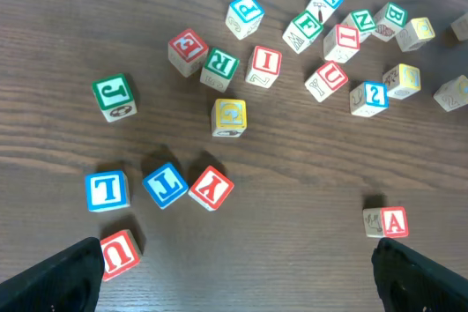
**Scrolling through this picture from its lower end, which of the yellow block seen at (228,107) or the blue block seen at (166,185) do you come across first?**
the blue block

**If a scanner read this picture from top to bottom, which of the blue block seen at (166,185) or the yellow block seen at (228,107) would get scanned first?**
the yellow block

